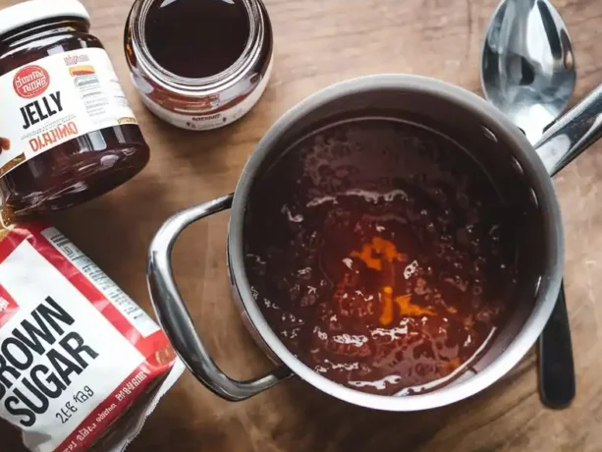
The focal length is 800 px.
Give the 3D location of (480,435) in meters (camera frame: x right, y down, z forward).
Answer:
(0.14, 0.16, 0.63)

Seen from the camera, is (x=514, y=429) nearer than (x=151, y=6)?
No

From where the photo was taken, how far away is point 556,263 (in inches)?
18.8

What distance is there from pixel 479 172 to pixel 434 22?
144 millimetres

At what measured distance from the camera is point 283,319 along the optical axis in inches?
21.3

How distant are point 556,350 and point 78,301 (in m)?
0.36

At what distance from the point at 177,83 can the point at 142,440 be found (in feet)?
0.91

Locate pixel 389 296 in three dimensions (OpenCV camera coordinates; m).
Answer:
(0.06, 0.05, 0.56)

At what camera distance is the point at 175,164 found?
609 mm

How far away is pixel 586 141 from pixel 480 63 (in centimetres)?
13

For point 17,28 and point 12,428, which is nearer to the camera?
point 17,28

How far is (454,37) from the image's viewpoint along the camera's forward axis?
63 cm

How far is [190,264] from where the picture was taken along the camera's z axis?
61 centimetres

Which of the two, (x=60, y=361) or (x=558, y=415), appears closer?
(x=60, y=361)

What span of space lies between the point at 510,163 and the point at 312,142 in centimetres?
13

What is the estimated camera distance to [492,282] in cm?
55

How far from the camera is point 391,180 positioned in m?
0.56

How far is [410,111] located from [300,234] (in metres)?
0.11

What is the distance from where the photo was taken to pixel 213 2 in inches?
21.0

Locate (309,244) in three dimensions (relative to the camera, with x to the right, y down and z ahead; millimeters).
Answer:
(6, 12, 548)

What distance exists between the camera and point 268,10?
62 centimetres
